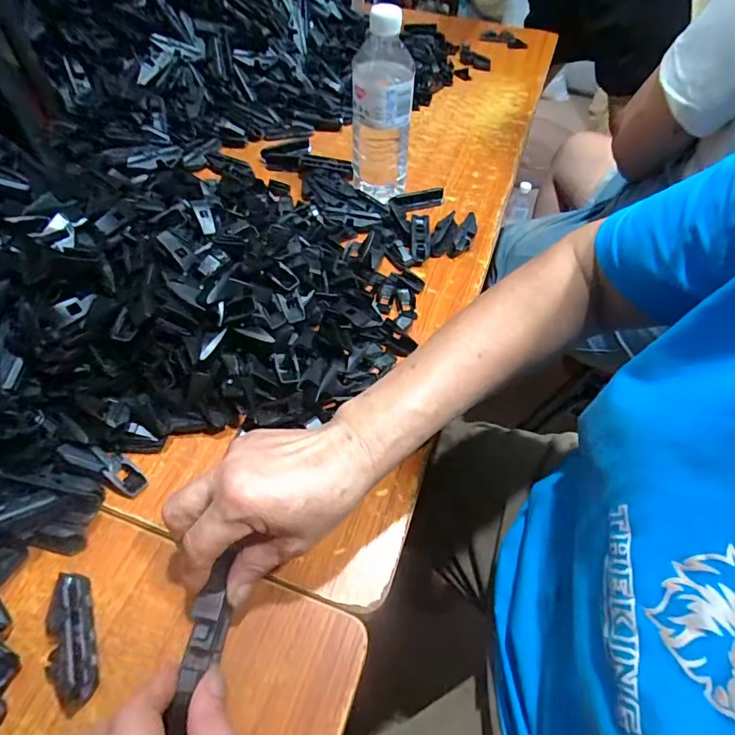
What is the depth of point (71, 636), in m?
0.28
